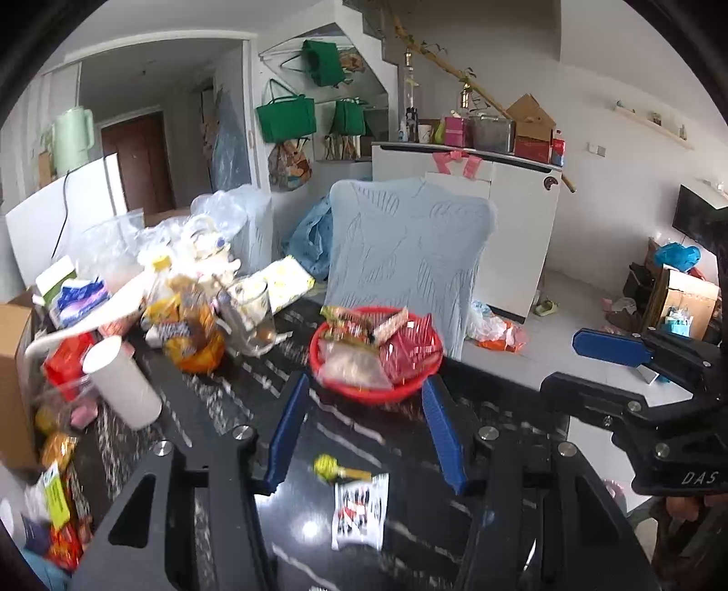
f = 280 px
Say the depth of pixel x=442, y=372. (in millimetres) It's about 396 mm away.
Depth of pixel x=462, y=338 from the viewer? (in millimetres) Its depth is about 655 mm.
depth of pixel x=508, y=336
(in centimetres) Its depth is about 143.6 cm.
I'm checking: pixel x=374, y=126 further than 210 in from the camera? No.
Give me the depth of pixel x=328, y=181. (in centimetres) Approximately 208.4 cm.
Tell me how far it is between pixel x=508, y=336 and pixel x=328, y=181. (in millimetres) 1746 mm
